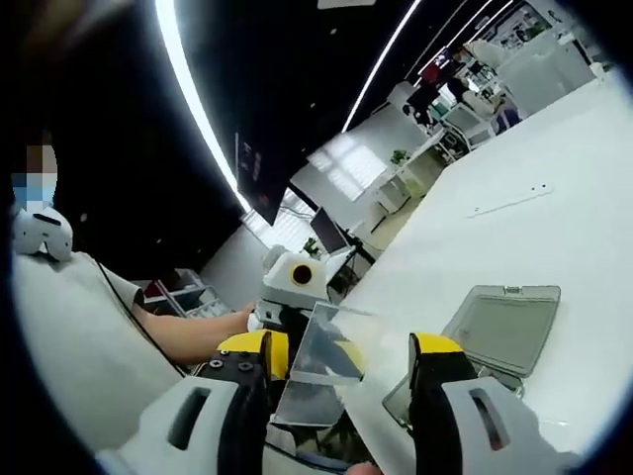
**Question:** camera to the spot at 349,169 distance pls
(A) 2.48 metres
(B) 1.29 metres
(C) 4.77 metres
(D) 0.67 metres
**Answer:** (C)

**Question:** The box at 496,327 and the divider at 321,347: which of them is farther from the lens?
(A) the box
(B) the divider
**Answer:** (A)

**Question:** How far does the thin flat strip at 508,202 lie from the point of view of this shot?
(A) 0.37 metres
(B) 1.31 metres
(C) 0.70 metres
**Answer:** (A)

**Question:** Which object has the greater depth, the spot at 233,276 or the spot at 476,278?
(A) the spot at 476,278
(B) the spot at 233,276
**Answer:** (B)

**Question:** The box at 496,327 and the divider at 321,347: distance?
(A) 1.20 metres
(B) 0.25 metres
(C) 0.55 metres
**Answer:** (B)

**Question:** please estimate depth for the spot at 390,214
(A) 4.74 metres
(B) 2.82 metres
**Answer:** (A)

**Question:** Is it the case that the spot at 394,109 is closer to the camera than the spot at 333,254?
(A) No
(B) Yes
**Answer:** (A)

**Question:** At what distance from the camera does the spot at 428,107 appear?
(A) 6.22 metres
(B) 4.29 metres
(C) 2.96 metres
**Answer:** (C)

